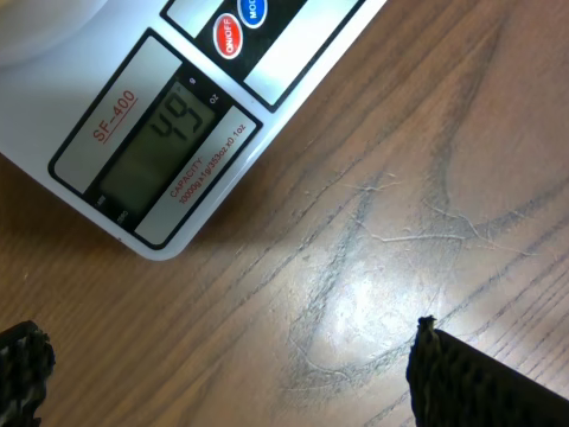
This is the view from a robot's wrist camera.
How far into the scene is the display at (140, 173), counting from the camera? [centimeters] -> about 15.3 cm
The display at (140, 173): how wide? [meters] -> about 0.020 m
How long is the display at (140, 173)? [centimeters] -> about 5.2 cm
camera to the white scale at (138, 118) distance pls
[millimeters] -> about 149 mm
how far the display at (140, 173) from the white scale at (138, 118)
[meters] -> about 0.022 m
